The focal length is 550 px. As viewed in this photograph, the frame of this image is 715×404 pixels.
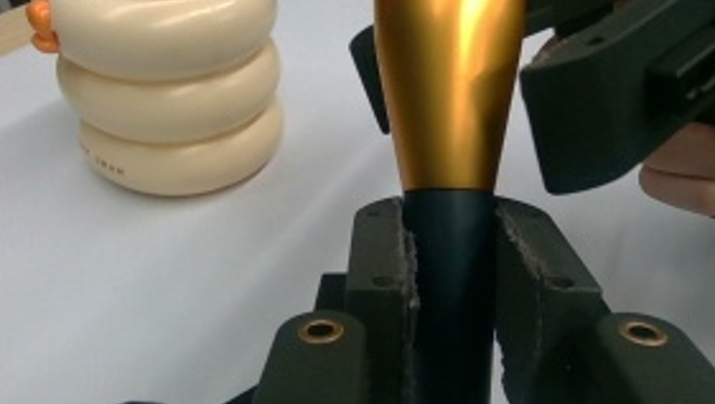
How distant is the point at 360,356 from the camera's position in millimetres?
63

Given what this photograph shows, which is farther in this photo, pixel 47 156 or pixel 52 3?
pixel 47 156

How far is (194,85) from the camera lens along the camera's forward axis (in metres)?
0.25

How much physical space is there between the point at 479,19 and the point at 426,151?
0.02 m

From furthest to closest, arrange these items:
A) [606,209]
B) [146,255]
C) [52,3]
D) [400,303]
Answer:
[606,209] > [146,255] > [52,3] > [400,303]

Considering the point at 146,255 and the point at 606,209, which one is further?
the point at 606,209

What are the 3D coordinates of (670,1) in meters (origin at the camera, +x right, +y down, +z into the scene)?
(0.044, -0.028, 0.075)

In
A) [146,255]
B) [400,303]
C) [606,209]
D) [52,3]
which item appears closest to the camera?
[400,303]

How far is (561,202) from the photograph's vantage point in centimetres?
29.6

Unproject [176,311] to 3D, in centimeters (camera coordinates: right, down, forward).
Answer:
(-7.5, 4.6, 23.7)

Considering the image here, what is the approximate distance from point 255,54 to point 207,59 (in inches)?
1.20

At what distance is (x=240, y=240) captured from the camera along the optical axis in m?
0.27

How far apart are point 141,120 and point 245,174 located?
5.9 cm

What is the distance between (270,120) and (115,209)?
88 mm

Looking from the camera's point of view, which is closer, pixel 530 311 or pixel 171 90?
pixel 530 311

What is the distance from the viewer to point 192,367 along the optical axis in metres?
0.22

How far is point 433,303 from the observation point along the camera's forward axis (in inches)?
3.51

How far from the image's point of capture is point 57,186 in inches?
11.41

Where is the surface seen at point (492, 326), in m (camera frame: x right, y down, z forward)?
(0.023, 0.021, 0.091)

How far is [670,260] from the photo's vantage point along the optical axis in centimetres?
26.7

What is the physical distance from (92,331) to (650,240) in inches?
10.45

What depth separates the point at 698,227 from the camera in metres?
0.28
